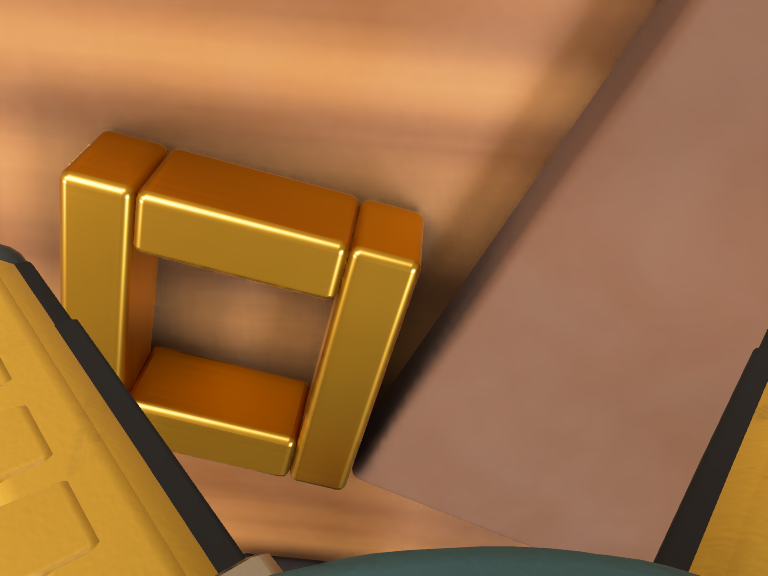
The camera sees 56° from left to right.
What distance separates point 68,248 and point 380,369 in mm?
91

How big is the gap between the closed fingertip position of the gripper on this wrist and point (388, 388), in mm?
135

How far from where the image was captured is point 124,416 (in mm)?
79

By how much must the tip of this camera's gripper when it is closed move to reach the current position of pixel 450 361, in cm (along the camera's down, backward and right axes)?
(1.3, -9.5, 1.6)

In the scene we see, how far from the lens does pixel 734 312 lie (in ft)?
0.641

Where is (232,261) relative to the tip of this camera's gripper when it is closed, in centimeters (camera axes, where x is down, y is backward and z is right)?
(-1.6, -7.1, -4.4)

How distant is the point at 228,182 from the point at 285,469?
9.7 centimetres

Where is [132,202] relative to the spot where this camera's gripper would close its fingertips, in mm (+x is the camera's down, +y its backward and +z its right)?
(-30, -64, -68)

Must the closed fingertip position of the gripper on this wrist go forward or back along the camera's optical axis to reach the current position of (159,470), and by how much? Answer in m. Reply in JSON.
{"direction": "back", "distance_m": 0.044}

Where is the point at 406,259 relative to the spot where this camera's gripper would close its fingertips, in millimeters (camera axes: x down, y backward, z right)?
(-16, -68, 2)

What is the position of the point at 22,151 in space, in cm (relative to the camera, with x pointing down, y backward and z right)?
(-4.0, -20.9, -10.5)

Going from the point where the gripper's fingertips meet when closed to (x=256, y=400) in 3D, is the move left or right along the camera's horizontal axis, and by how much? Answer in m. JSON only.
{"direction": "left", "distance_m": 0.046}

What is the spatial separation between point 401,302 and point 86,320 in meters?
0.090

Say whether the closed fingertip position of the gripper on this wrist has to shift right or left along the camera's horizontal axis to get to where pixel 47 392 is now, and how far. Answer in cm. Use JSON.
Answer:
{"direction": "left", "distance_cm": 4.1}

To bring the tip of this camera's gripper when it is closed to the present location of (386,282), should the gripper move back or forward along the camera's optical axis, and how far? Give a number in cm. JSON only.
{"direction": "forward", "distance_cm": 7.1}

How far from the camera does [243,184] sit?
195mm

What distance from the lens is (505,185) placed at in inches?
7.99

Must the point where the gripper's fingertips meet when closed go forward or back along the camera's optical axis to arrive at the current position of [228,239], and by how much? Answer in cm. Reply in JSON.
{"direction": "forward", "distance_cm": 6.7}

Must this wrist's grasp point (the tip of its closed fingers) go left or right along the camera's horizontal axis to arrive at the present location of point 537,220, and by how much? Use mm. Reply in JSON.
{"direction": "right", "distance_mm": 36}

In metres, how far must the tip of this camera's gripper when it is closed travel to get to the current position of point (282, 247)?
0.076
